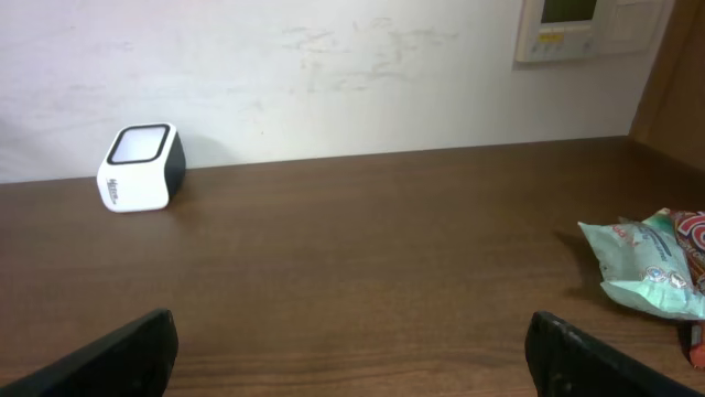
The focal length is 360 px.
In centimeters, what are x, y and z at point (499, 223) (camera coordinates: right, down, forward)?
(18.3, 3.2, 43.5)

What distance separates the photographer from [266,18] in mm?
517

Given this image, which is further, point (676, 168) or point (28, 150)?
point (28, 150)

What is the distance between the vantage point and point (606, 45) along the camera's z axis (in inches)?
22.44

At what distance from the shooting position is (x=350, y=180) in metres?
0.56

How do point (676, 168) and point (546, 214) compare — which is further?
point (676, 168)

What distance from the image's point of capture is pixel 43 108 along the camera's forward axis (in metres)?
0.55

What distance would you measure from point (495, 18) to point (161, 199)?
55.9cm

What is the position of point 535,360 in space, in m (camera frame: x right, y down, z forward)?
(0.047, 0.041, 0.090)

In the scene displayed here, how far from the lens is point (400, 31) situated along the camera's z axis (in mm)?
541

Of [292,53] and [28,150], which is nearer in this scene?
[292,53]

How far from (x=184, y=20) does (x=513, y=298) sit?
1.804 ft

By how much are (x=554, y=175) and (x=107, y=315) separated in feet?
1.94

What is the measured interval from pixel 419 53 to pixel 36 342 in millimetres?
578

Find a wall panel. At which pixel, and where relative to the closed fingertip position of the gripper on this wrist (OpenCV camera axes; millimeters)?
(583, 27), offset (365, -300, 456)

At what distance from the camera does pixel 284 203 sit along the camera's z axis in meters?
0.51

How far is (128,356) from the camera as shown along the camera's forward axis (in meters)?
0.07

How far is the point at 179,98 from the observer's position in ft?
1.85
